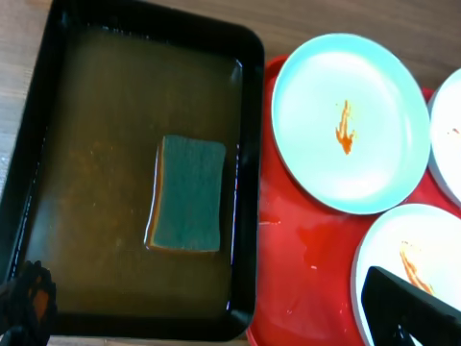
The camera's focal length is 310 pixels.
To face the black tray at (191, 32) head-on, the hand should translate 1.6 cm to the left and 6.3 cm up.
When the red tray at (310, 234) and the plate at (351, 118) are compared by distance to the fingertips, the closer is the red tray.
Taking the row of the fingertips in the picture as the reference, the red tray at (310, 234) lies above it.
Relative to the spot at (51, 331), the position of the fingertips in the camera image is higher.
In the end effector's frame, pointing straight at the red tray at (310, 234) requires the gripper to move down.
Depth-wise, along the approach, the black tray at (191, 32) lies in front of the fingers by 25.2 cm.
